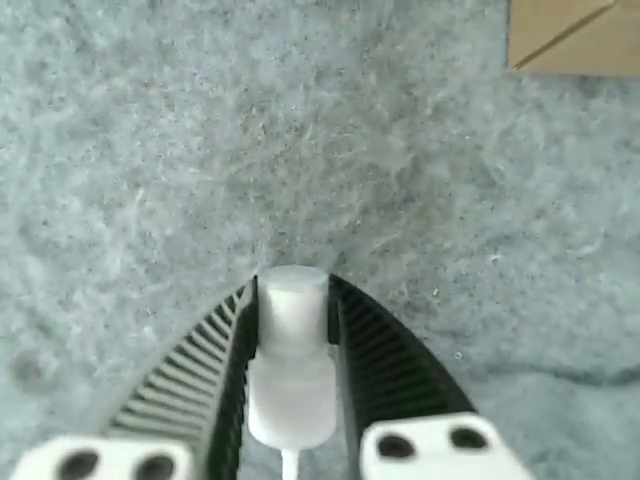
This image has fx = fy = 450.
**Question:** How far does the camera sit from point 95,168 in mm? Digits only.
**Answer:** 167

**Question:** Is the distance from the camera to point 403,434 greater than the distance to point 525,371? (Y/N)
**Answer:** N

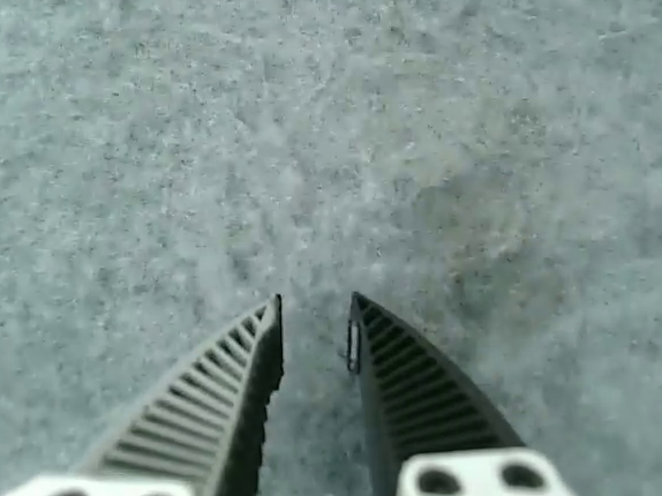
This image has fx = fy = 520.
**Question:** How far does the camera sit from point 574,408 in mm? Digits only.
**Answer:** 149

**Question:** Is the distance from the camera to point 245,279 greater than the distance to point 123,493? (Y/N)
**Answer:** Y

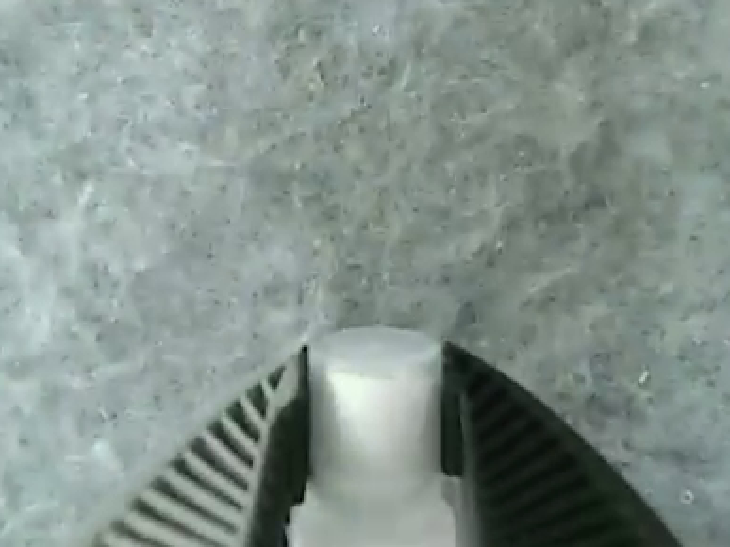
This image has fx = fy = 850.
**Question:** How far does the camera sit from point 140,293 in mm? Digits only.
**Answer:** 168

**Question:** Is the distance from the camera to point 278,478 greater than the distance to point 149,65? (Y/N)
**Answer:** N

